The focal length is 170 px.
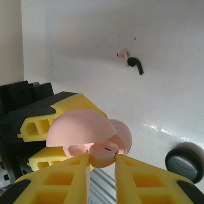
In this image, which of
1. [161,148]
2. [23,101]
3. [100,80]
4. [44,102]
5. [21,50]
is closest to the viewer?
[44,102]

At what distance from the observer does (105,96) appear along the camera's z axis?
32.5 centimetres

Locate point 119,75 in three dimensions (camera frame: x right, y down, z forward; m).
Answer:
(0.031, -0.046, 0.292)

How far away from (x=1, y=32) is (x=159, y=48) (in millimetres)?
571

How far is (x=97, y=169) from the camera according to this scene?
1.267 ft

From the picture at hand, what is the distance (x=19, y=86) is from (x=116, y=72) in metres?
0.179

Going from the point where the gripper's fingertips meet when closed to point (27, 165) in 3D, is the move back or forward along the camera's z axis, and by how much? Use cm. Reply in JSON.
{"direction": "forward", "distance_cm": 4.3}

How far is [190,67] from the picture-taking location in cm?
21.0

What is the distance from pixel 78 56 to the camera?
0.363 m

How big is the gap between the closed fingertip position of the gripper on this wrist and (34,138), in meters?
0.061

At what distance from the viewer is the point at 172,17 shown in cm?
21.5

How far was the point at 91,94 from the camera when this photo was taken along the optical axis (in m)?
0.353

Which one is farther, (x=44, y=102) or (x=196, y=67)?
(x=196, y=67)

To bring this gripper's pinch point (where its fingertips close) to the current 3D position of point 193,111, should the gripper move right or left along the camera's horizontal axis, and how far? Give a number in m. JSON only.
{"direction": "right", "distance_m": 0.118}

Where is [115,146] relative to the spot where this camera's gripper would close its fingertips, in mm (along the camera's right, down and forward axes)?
(7, -8, 2)

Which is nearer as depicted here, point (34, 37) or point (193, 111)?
point (193, 111)

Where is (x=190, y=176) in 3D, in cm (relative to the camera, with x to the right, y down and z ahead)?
(11.5, 9.6, 21.5)

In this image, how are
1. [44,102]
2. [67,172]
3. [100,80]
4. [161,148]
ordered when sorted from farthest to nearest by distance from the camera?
[100,80] > [161,148] > [44,102] > [67,172]

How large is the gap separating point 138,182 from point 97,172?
1.125 feet

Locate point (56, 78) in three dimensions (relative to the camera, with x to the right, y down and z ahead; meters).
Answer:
(-0.121, -0.064, 0.442)

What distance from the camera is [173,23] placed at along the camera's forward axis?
0.216 meters

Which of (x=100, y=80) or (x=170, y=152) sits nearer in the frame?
(x=170, y=152)

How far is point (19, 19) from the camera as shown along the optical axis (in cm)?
59.3

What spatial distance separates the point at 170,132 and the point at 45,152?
0.182m

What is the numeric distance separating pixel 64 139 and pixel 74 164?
1.9 cm

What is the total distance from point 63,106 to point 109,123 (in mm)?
41

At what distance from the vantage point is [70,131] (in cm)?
9.2
